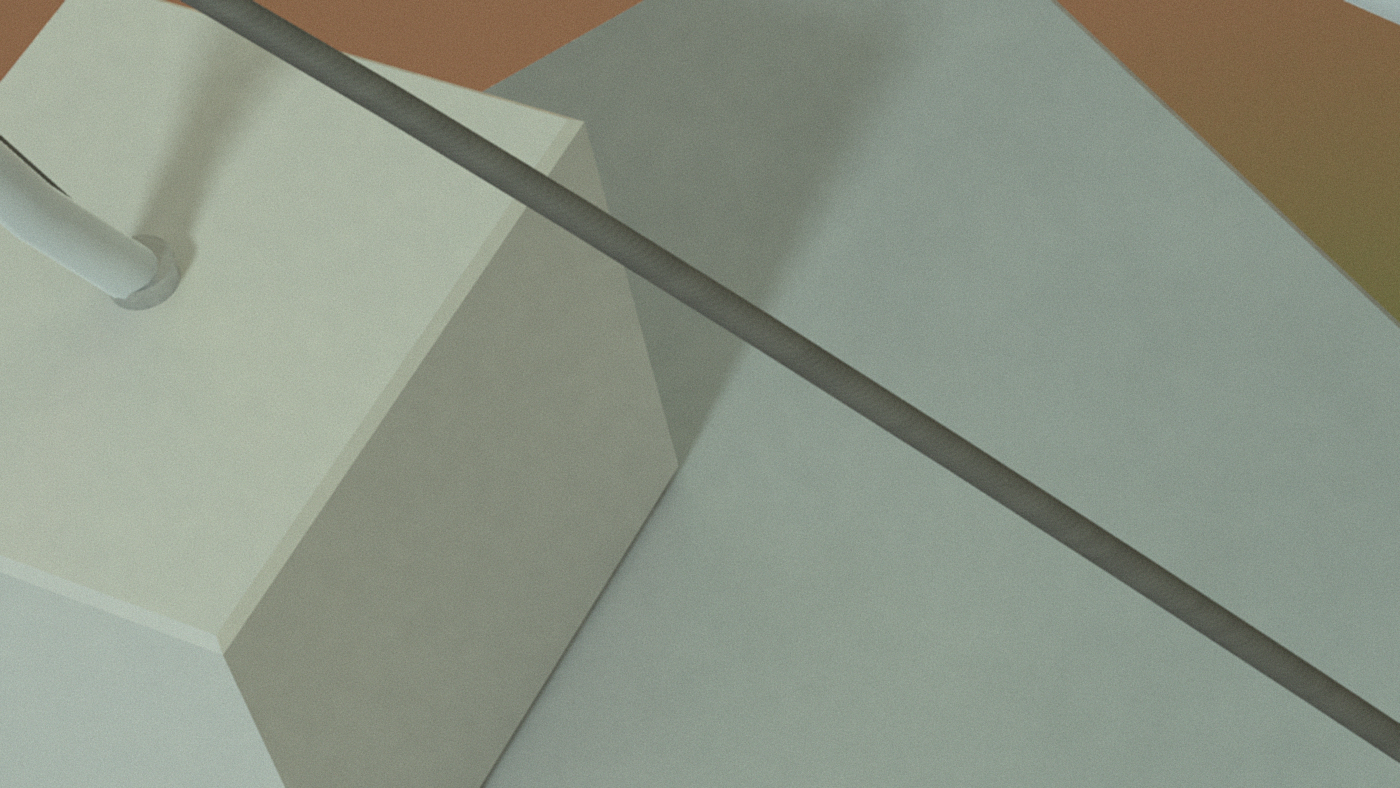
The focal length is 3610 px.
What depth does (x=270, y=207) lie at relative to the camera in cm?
65.6

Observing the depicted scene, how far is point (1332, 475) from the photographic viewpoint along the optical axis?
2.348 feet

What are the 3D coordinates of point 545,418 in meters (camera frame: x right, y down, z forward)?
(-0.029, 0.005, 0.680)

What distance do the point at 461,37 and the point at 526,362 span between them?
1.225 meters

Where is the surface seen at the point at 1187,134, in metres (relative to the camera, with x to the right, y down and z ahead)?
(0.105, -0.056, 0.777)

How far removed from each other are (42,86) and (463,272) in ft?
0.334

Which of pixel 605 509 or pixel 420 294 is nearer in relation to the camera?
pixel 420 294

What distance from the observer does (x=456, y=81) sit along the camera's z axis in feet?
6.088

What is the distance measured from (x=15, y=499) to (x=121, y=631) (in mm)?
32

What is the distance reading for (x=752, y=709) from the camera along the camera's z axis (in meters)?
0.703

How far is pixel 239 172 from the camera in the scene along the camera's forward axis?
2.174 feet

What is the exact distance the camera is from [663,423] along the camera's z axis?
28.67 inches

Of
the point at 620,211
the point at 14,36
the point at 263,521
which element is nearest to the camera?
the point at 263,521

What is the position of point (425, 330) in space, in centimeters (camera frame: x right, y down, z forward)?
(-4.8, -1.1, 63.2)

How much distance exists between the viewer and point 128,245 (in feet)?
2.089

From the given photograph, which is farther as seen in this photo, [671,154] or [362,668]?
[671,154]

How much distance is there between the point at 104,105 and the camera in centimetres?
67.9

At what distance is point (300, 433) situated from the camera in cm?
62.2

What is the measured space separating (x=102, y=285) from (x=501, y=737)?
4.98 inches

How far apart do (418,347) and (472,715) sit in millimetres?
90

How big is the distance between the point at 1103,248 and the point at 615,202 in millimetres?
108

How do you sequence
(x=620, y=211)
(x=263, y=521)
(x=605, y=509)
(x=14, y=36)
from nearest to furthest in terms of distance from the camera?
(x=263, y=521) → (x=605, y=509) → (x=620, y=211) → (x=14, y=36)

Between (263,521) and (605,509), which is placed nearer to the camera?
(263,521)
